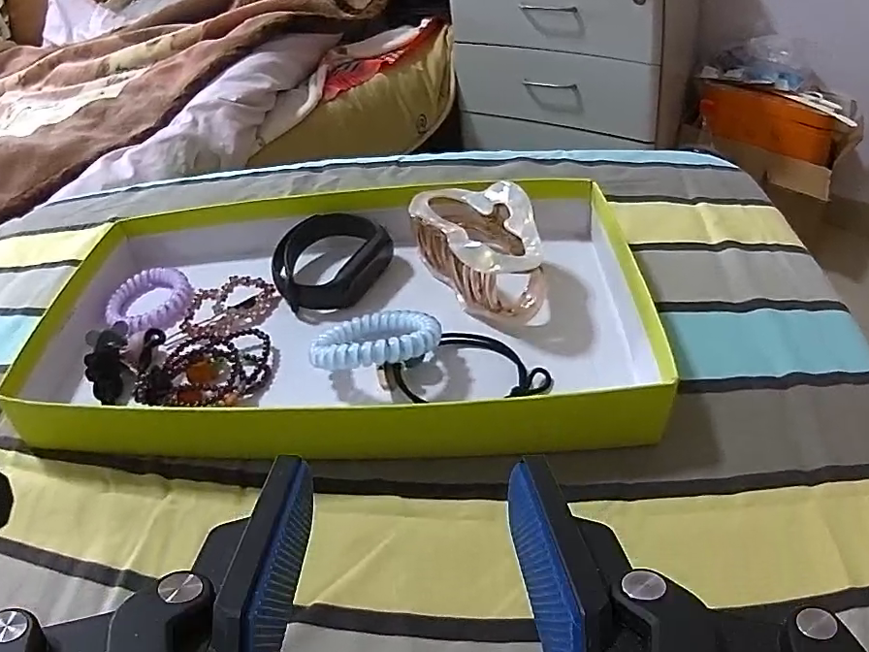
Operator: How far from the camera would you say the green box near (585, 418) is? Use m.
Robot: 0.195 m.
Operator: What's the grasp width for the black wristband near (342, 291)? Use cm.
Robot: 5.9 cm.
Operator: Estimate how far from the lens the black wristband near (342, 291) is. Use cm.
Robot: 27.5 cm.
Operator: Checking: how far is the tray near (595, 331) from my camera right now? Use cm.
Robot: 25.6 cm.
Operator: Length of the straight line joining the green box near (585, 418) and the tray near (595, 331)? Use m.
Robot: 0.071 m.
